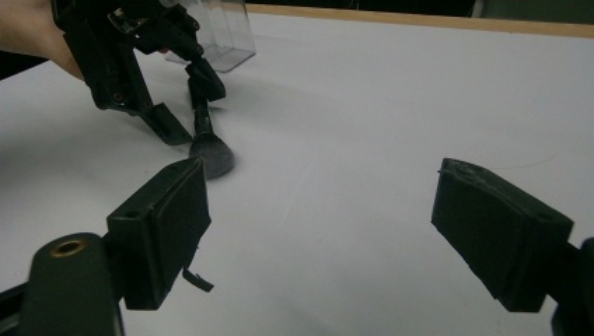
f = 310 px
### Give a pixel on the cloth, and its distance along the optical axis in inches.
The camera can't see the cloth from here.

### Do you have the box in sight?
Yes

